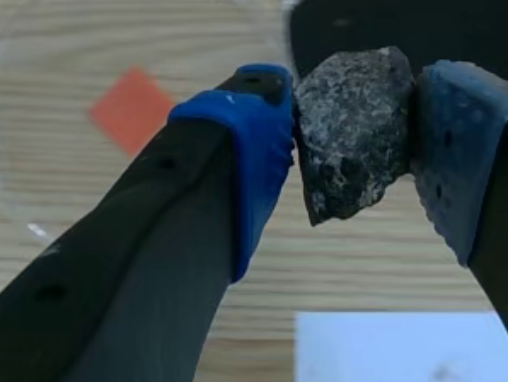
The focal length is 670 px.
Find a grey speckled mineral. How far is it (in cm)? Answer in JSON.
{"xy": [346, 118], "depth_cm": 13.5}
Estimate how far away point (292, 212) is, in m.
0.202
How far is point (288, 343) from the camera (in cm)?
19.3
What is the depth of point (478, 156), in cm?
11.9
